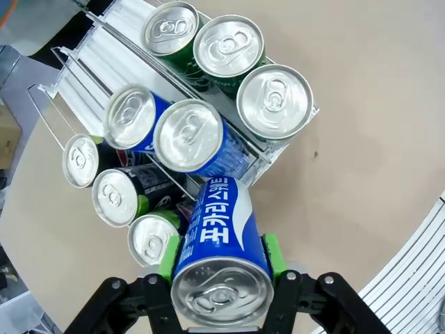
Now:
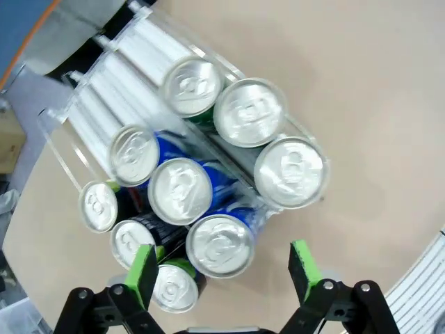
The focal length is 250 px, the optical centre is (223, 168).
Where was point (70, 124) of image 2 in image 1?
[60, 98]
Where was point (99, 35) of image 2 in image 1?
[84, 12]
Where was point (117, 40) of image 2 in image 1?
[104, 16]
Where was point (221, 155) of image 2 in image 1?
hidden
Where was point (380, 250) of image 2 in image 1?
[380, 210]
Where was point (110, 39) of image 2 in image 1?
[97, 15]
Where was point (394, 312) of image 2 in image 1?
[398, 289]
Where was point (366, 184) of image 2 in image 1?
[360, 139]
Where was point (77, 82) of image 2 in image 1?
[67, 56]
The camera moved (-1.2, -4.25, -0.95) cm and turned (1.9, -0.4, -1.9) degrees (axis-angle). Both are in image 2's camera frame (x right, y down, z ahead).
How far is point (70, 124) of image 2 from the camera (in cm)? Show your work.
Match in image 1: (60, 98)
Lens distortion: too large to triangulate
Depth: about 38.2 cm
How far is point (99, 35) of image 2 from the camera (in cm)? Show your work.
Match in image 1: (84, 12)
Lens distortion: too large to triangulate
Depth: about 35.2 cm
